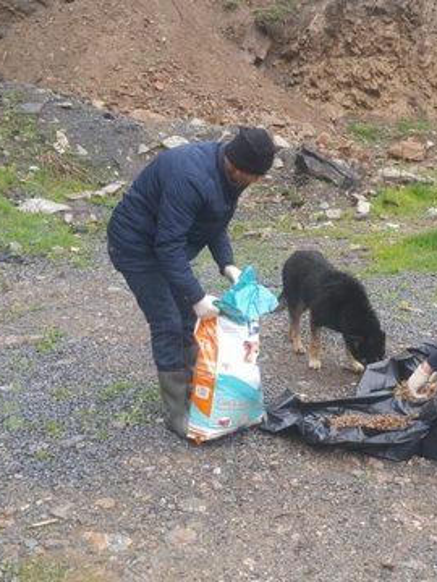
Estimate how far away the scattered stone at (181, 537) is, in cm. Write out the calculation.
Opposite edges: (166, 536), (197, 535)
Physical span ~ 14.9 cm
Apparent span = sqrt((197 - 166)**2 + (536 - 535)**2) = 31 px
Focal length ~ 820 px
Depth = focal length * physical span / apparent span = 820 * 14.9 / 31 = 394.1 cm
